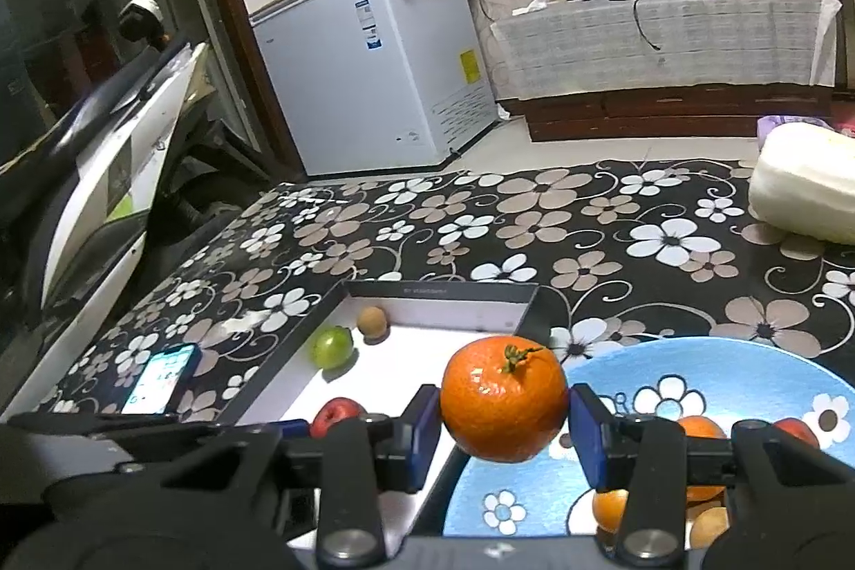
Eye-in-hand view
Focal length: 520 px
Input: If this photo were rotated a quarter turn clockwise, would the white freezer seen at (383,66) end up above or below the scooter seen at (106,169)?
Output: below
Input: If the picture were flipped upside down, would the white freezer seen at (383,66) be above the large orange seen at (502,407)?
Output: no
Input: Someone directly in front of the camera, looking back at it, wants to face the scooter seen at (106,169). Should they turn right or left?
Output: right
